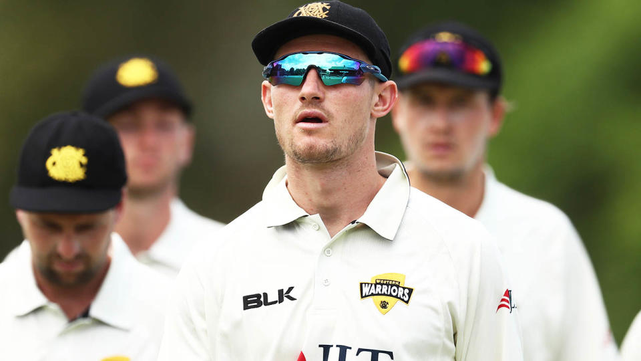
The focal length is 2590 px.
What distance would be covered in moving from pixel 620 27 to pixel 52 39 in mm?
11493

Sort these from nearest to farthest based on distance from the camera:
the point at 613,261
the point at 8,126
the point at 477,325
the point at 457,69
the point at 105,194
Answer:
the point at 477,325 → the point at 105,194 → the point at 457,69 → the point at 613,261 → the point at 8,126

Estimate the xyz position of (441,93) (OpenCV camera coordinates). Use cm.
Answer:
(77, -55, 1655)

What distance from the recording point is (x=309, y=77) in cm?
1030

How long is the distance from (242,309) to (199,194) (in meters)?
24.5

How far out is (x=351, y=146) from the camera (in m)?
10.4

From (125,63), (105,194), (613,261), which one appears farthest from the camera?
(613,261)

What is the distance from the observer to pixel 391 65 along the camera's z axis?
36.0ft

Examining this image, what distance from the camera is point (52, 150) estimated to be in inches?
538

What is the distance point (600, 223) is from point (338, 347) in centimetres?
1623

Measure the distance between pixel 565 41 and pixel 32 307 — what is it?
45.8 feet

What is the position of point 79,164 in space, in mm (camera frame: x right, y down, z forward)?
(-1265, -86, 13586)

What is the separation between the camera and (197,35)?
36.0m

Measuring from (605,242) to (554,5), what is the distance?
2801mm

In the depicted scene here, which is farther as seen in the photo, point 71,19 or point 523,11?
point 71,19

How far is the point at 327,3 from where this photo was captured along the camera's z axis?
10617mm

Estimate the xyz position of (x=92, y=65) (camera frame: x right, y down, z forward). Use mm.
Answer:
(-3071, -1551, 34906)

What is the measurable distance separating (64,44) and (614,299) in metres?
12.1

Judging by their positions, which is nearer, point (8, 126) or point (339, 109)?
point (339, 109)

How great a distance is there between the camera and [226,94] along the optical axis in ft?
116

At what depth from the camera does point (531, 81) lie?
1041 inches

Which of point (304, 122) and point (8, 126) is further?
point (8, 126)

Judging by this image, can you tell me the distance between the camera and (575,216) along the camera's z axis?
86.1 ft
